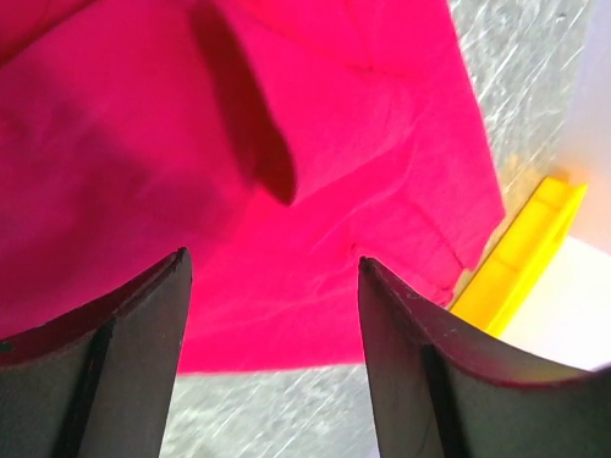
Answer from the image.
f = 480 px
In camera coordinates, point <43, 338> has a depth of 8.1cm.
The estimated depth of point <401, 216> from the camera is 37.5cm.
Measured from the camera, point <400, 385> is 9.3cm away.
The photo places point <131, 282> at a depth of 11.6cm.
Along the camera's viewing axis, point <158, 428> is 11.9cm out.
